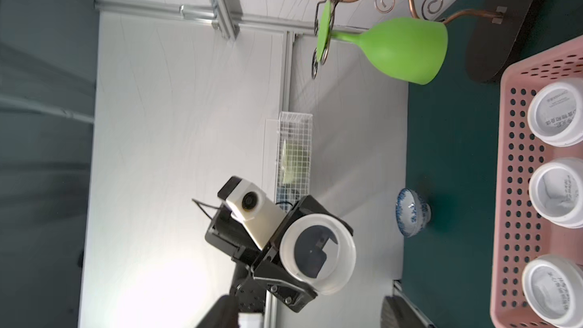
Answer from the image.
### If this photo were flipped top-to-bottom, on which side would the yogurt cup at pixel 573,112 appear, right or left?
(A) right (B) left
(A) right

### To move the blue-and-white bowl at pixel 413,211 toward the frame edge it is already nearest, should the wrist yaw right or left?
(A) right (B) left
(B) left

